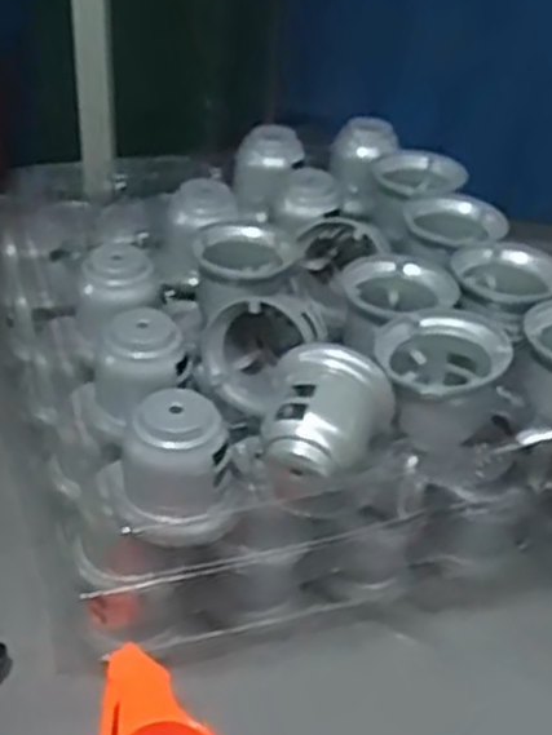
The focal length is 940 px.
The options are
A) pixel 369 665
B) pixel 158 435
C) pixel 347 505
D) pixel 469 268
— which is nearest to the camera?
pixel 158 435

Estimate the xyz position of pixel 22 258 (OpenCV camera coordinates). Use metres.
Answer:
(-0.269, -0.115, 0.992)

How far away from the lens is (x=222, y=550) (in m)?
0.676

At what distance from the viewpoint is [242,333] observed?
0.777 meters

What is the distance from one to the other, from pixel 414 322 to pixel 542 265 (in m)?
0.157

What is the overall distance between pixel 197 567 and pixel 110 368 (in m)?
0.165

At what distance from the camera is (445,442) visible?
719 mm

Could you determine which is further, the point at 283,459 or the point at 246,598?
the point at 246,598

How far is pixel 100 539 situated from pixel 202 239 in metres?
0.298

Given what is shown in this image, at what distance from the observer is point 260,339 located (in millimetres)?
795

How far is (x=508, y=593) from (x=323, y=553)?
20.3 centimetres

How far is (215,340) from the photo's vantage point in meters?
0.761

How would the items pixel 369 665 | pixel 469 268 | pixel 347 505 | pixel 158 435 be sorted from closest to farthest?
pixel 158 435 → pixel 347 505 → pixel 369 665 → pixel 469 268

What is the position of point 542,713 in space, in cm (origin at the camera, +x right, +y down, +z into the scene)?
(21.0, 27.4, 74.2)

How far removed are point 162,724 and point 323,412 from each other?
9.87 inches

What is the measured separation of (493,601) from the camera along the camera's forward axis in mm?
829

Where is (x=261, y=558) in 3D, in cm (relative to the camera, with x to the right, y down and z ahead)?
(-1.1, 15.1, 73.2)

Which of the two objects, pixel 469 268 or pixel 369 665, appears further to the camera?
pixel 469 268

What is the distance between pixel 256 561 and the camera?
733 mm

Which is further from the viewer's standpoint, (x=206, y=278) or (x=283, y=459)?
(x=206, y=278)

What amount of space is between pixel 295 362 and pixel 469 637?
298 millimetres

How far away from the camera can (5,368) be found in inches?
40.11

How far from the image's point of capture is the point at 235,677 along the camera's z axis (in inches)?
29.39
